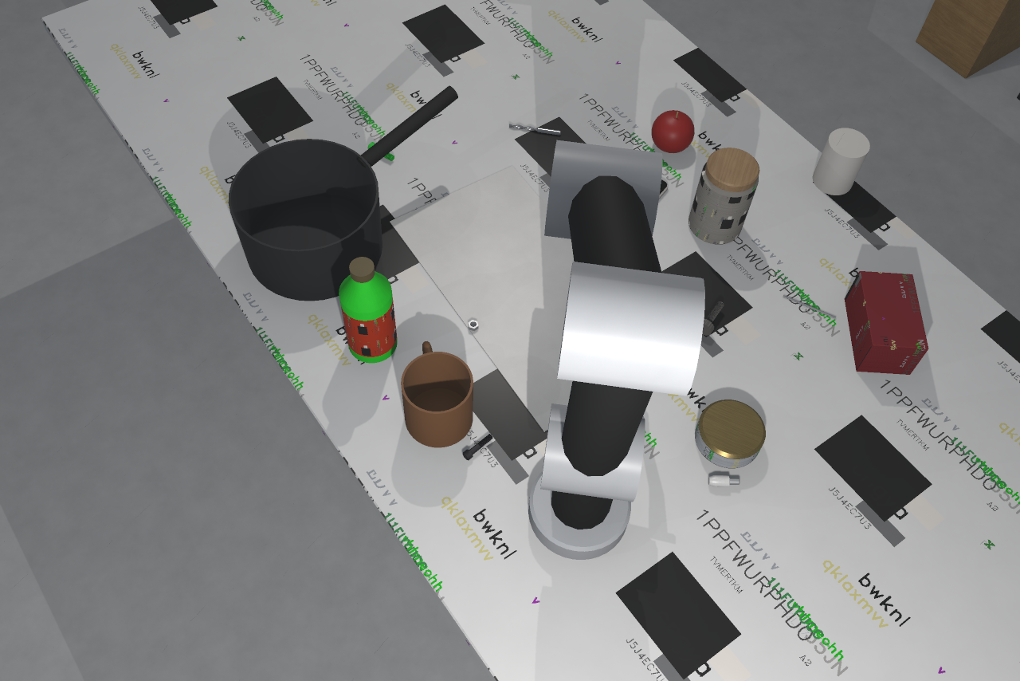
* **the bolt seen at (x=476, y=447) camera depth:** 4.1 feet.
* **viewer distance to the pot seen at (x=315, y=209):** 4.8 feet.
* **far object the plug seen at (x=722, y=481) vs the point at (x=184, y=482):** The point at (x=184, y=482).
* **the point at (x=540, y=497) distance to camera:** 3.9 feet.
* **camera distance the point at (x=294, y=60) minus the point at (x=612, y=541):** 1.6 feet.
